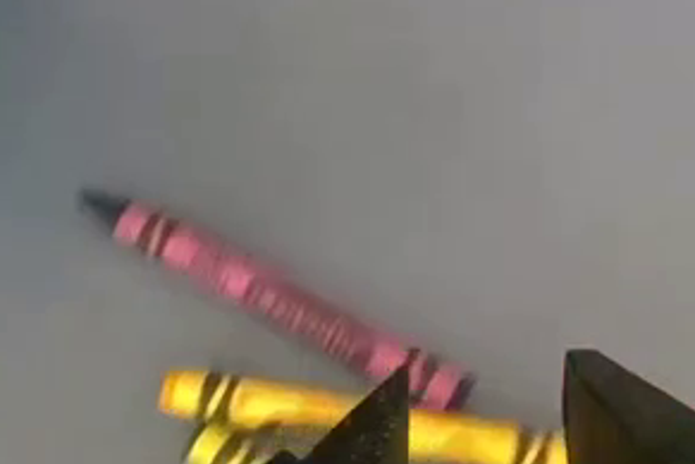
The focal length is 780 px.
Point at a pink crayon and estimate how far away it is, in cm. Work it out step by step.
Position in the image: (163, 237)
Opposite edges: (81, 194), (464, 399)
Size in pixels = sqrt((464 - 81)**2 + (399 - 194)**2) = 434 px
Actual size ~ 9.4 cm
Depth = focal length * actual size / size in pixels = 780 * 9.4 / 434 = 16.9 cm
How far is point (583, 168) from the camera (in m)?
0.172
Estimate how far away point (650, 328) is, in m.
0.159
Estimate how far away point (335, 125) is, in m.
0.176
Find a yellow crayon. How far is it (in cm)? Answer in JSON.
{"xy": [502, 448], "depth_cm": 14.5}
